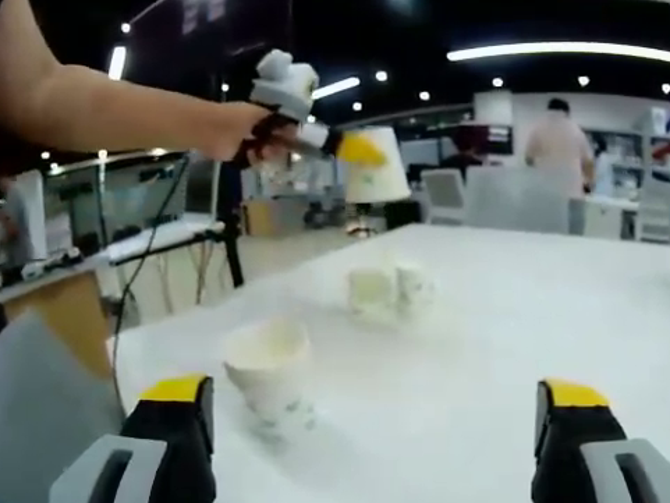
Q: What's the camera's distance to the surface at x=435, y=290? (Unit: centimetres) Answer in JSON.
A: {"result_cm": 54.2}
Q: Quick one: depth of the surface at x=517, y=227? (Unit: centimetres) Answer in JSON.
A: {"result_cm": 99.5}
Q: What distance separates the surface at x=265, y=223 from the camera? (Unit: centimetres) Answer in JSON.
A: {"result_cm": 558.8}
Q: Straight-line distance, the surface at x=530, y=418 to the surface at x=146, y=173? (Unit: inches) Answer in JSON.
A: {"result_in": 263.6}
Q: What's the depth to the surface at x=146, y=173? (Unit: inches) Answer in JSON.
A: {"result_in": 202.2}
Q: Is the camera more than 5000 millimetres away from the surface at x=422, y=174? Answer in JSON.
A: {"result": false}
